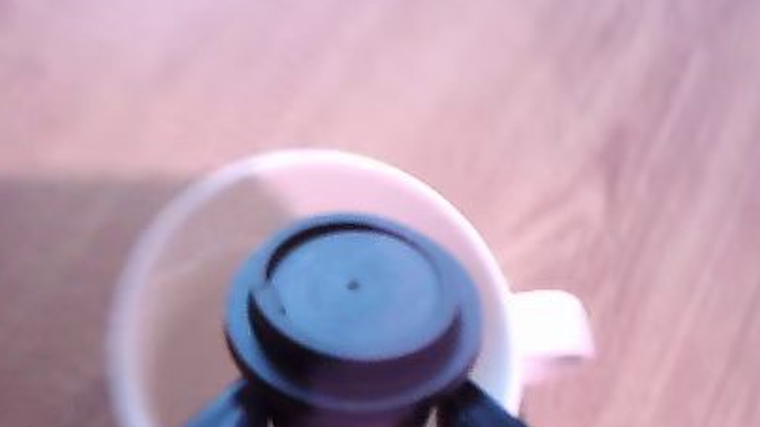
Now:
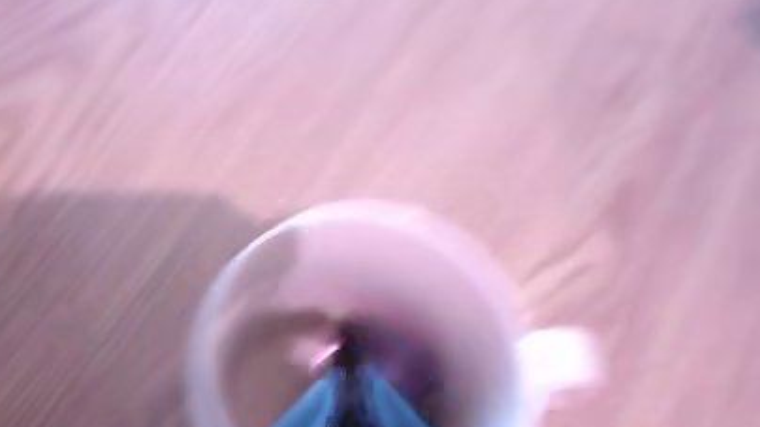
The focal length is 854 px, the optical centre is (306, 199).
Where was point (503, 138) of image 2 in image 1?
[479, 85]
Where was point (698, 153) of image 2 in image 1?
[694, 95]
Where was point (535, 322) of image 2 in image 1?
[515, 286]
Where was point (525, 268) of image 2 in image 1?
[506, 227]
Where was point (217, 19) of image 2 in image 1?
out of view
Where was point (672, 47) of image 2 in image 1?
out of view
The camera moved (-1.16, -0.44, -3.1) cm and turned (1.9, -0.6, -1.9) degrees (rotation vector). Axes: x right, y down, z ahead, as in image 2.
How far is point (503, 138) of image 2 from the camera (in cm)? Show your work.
In image 1: (479, 85)
Lens distortion: small
Corrected for the turn = (479, 85) rotated by (-1.9, 0.6, 1.9) degrees = (491, 119)
Parallax in y = 119 - 138 = -19 px
Pixels from centre = 119 - 199 = -80 px
Depth = (focal length * move down - pixels from centre * move ahead) / parallax = (854 * (-0.44) - (-80) * (-3.1)) / (-19) = (-375.76 - 248) / (-19) = -623.76 / (-19) = 32.8 cm
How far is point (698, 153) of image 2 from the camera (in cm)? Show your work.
In image 1: (694, 95)
Lens distortion: small
Corrected for the turn = (694, 95) rotated by (-1.9, 0.6, 1.9) degrees = (706, 136)
Parallax in y = 136 - 153 = -17 px
Pixels from centre = 136 - 199 = -63 px
Depth = (focal length * move down - pixels from centre * move ahead) / parallax = (854 * (-0.44) - (-63) * (-3.1)) / (-17) = (-375.76 - 195.3) / (-17) = -571.06 / (-17) = 33.6 cm
